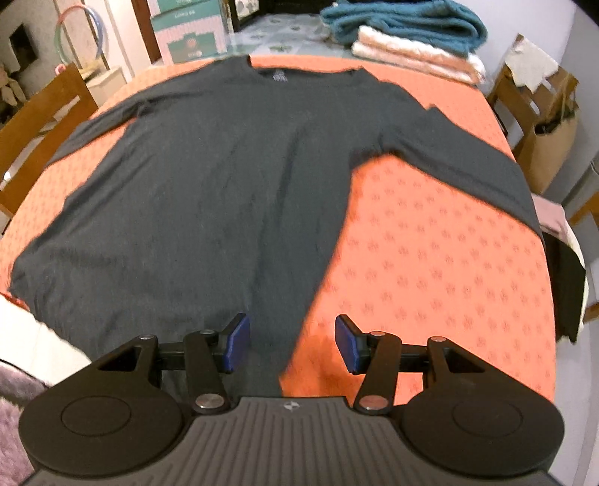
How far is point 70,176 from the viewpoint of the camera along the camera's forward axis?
0.333 metres

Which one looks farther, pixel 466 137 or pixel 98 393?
pixel 466 137

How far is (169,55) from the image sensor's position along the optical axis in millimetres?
499

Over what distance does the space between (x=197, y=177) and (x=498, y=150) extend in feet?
1.350

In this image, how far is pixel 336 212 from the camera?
24.9 cm

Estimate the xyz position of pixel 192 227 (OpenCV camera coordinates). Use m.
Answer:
(-0.097, -0.025, 0.254)

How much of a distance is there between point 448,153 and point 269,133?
0.746 ft

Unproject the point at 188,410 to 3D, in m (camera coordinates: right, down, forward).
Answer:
(-0.024, 0.037, 0.054)

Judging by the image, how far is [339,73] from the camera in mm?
412

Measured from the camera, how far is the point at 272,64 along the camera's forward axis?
457 millimetres

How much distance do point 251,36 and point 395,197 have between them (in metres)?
0.676

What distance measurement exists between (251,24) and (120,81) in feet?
7.801

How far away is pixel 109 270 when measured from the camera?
233mm

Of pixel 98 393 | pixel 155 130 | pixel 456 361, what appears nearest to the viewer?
pixel 98 393

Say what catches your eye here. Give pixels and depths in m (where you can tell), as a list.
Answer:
- paper bag (550, 149)
- dark grey long-sleeved shirt (210, 179): 0.287 m
- orange patterned tablecloth (430, 261): 0.229 m

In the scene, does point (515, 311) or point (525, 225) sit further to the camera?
point (525, 225)

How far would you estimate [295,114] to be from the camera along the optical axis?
13.48 inches

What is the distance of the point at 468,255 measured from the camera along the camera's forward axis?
230 mm
